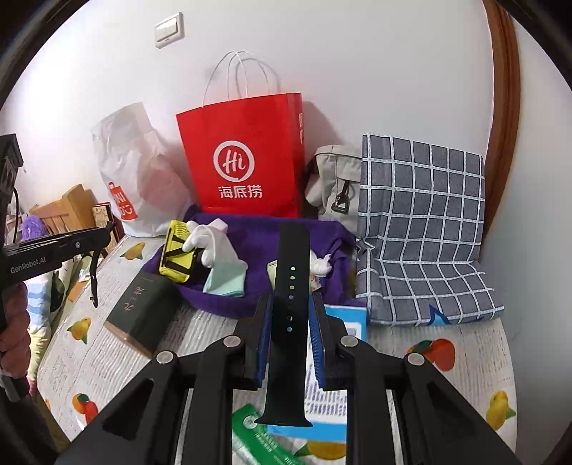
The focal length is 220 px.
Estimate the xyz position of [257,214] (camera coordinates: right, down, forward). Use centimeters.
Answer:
(-6.9, -6.0, 45.2)

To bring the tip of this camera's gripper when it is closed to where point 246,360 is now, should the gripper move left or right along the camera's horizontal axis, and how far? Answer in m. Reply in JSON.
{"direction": "left", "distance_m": 0.017}

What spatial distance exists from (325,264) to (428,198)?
207 millimetres

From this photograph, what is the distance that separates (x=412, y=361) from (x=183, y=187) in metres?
0.531

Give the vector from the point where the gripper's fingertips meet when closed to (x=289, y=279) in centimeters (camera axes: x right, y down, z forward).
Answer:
(-0.2, -1.5, 0.0)

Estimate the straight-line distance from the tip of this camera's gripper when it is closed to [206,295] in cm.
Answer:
21.7

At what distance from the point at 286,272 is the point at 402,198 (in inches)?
10.53

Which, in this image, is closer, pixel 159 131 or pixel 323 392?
pixel 323 392

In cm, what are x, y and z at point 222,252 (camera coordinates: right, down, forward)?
(-10.9, 1.5, 34.2)

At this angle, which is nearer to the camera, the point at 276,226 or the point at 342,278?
the point at 342,278

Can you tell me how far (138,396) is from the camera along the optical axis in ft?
0.146

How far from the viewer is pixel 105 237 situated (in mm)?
153

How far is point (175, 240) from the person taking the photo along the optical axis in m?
0.353

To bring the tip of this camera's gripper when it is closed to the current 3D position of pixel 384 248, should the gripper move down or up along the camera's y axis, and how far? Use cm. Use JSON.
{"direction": "up", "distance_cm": 2.8}

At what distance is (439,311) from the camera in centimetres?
25.6

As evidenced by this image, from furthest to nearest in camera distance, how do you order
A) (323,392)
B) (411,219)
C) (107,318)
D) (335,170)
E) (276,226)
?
(276,226), (335,170), (411,219), (107,318), (323,392)

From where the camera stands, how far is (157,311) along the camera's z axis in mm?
272

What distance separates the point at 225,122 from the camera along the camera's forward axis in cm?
34.0

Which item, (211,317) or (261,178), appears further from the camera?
(261,178)

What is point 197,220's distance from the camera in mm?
474

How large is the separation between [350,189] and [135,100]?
633 millimetres

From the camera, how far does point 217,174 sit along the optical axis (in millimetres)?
411

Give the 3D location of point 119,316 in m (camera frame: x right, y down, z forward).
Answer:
(-0.250, 0.107, 0.238)

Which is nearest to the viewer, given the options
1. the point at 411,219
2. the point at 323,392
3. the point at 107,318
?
the point at 323,392

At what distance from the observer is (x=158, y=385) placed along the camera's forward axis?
0.049m

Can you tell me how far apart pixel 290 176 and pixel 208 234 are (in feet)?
0.590

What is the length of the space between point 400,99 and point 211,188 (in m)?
0.451
